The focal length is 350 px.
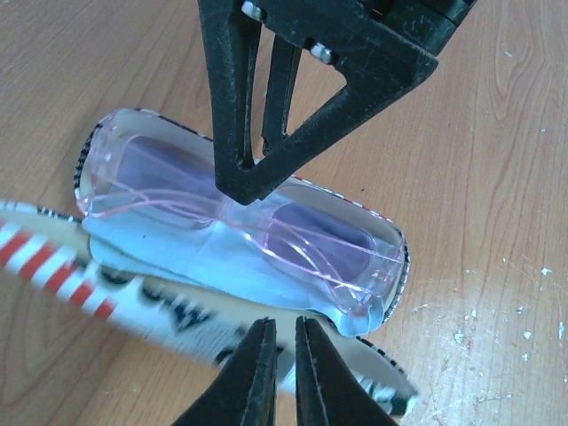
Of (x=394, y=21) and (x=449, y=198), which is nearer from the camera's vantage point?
(x=394, y=21)

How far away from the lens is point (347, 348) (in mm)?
170

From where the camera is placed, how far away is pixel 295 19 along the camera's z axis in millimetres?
85

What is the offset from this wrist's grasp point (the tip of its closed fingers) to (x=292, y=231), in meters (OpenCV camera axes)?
(0.004, -0.027, 0.061)

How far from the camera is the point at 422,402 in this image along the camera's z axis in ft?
0.556

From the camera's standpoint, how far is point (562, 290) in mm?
211

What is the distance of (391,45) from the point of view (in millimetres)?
77

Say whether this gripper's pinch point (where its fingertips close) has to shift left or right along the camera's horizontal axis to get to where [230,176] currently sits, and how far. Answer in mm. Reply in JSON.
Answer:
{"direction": "left", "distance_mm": 19}

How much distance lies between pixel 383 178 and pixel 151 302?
0.149 metres

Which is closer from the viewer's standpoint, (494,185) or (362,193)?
(362,193)

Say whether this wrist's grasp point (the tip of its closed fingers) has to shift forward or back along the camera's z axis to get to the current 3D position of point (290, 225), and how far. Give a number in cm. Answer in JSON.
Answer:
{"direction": "forward", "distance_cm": 6.2}

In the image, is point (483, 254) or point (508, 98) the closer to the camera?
point (483, 254)

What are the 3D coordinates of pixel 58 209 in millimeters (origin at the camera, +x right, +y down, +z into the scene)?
(-109, -2, 168)

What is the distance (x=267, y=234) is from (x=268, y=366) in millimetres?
85

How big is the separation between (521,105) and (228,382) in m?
0.308

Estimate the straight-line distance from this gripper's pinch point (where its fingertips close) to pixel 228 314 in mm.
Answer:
65

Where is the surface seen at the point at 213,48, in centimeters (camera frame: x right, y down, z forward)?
(-1.9, -4.7, 9.8)

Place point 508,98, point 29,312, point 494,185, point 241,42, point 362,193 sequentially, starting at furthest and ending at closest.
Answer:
point 508,98 > point 494,185 > point 362,193 > point 29,312 > point 241,42

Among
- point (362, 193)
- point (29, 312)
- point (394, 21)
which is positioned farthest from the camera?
point (362, 193)

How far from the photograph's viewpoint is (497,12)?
308mm

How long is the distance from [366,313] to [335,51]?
0.373 ft

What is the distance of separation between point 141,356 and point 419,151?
0.658ft

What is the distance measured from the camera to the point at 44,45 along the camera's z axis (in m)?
0.200

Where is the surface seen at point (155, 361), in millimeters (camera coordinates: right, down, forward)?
(-55, 65, 153)

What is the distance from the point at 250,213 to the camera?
0.519 ft

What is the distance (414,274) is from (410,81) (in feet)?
0.456

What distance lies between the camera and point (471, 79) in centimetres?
26.8
